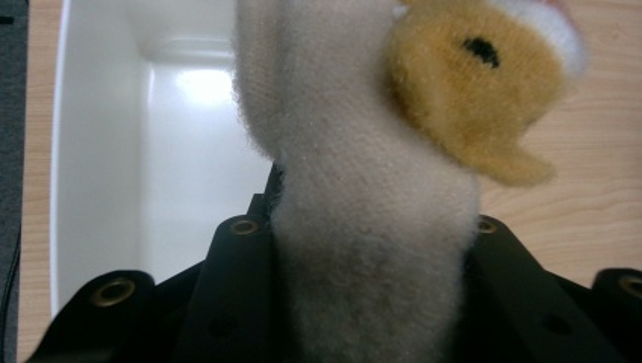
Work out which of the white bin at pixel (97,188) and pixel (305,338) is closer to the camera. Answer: The closer one is pixel (305,338).
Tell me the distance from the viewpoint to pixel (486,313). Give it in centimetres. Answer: About 6.1 cm from the camera.
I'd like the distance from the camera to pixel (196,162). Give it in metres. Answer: Looks like 0.266 m.
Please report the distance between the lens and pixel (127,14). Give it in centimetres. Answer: About 25.5 cm from the camera.
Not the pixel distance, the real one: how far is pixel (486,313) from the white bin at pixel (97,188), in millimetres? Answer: About 273 mm apart.
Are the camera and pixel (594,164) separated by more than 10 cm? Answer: yes
